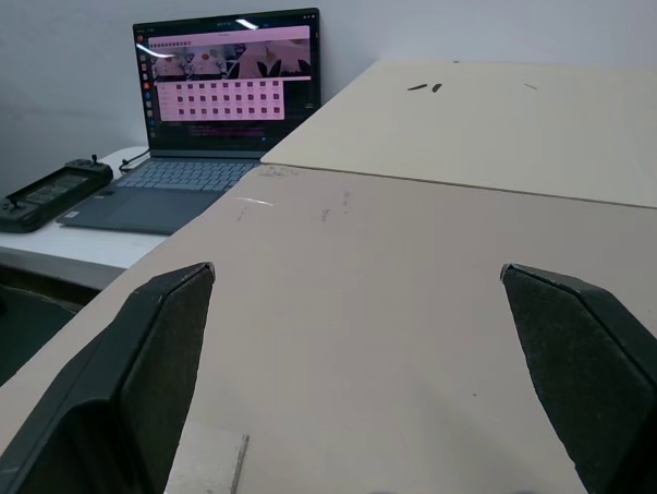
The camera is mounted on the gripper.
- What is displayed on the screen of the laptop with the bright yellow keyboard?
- The laptop's keyboard is not bright yellow but bluish-grey, and its screen shows a pink window containing rows of icons.
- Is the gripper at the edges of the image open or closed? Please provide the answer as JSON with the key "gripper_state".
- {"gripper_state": "open"}
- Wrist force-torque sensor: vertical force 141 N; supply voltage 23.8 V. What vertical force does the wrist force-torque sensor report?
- The wrist force-torque sensor reports a vertical force of 141 N.
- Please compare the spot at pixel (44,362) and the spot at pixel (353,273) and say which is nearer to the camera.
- The spot at pixel (44,362)
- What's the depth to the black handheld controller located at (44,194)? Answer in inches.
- 26.2 inches
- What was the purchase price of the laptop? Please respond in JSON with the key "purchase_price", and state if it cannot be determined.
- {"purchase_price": "cannot be determined from the photo"}
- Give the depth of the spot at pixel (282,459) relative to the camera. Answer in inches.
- 5.8 inches
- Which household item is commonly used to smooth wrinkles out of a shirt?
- A clothes iron.
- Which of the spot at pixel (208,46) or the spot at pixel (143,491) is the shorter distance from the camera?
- The spot at pixel (143,491)
